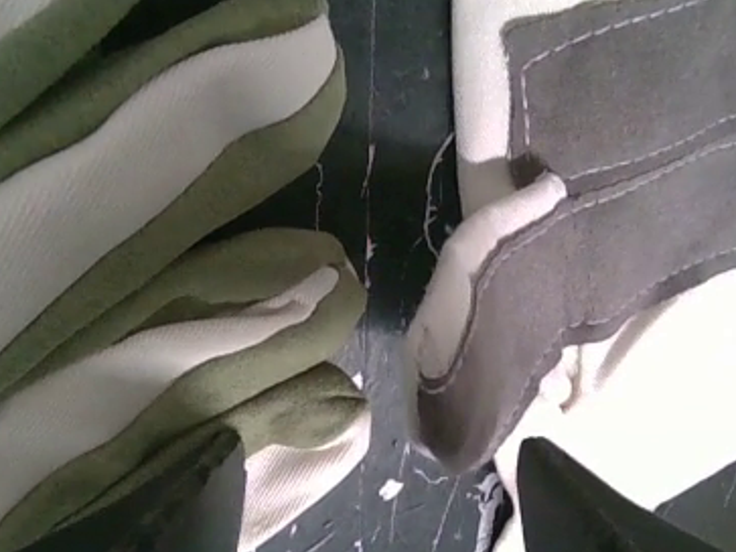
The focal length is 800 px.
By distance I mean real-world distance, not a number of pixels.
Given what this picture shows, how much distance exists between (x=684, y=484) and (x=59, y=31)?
0.23 m

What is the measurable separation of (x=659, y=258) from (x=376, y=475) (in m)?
0.09

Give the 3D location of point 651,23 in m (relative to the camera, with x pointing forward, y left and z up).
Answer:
(0.165, -0.058, 0.051)

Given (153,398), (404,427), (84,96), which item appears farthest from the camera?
(404,427)

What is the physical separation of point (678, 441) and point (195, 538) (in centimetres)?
17.3

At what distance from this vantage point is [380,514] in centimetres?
19.2

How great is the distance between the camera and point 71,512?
0.422 ft

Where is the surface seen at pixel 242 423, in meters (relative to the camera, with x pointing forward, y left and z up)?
(0.143, 0.023, -0.027)

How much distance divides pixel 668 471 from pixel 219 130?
0.617 feet

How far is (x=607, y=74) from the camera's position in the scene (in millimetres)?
164

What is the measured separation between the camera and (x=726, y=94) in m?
0.18

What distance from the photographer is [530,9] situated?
0.15 metres

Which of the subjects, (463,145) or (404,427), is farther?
(404,427)

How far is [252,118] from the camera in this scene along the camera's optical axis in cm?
11.7

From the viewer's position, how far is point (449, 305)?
5.87 inches

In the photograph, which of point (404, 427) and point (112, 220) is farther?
point (404, 427)

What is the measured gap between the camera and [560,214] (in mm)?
165

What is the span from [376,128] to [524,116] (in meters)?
0.03

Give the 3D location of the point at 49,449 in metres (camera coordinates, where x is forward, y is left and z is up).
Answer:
(0.121, 0.049, -0.027)

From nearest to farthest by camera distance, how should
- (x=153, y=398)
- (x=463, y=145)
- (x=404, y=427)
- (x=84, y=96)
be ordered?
1. (x=84, y=96)
2. (x=153, y=398)
3. (x=463, y=145)
4. (x=404, y=427)

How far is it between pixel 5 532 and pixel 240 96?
77mm

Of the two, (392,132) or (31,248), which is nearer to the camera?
(31,248)

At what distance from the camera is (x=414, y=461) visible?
0.19 m
